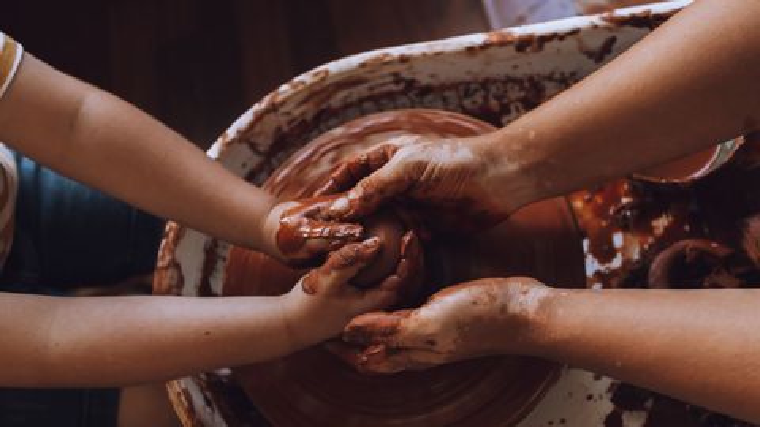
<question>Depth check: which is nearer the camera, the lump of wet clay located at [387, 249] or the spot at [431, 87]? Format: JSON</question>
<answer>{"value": "lump of wet clay located at [387, 249]"}</answer>
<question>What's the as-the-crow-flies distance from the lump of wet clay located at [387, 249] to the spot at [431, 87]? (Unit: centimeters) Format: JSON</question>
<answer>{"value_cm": 22.3}</answer>
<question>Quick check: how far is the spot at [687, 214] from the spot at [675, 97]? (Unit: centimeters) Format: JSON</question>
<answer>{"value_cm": 16.9}</answer>
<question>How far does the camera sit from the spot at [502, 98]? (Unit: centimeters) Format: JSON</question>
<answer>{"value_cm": 97.0}</answer>
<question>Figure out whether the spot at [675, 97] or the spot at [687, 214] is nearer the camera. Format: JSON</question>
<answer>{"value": "spot at [675, 97]"}</answer>
